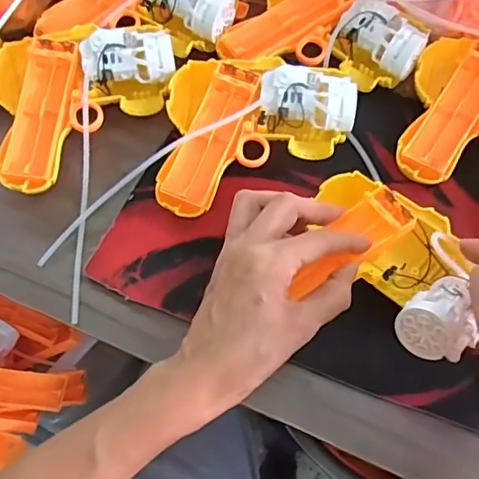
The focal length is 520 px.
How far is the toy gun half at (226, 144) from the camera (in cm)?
37.5
